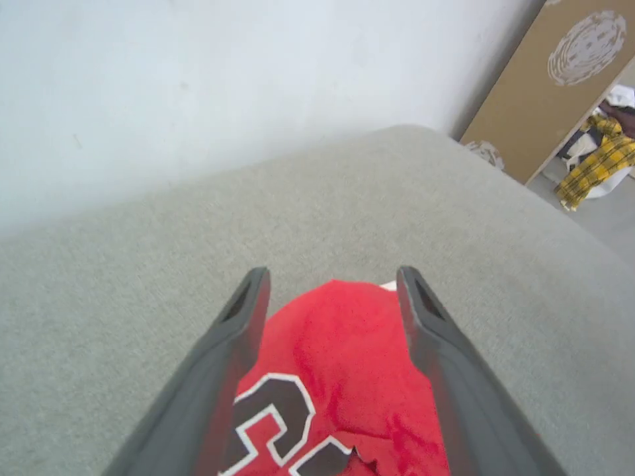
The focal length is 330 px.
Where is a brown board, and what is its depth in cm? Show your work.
Position in the image: (552, 79)
Edge pixels: (525, 35), (601, 97)
Size in the image = sqrt((601 - 525)**2 + (97 - 35)**2) = 98 px
True size ~ 23.8 cm
Distance = focal length * true size / size in the image = 330 * 23.8 / 98 = 80.1 cm
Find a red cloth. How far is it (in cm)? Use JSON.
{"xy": [337, 357], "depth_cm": 18.1}
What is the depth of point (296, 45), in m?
0.46
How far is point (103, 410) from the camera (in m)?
0.18
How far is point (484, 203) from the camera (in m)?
0.44
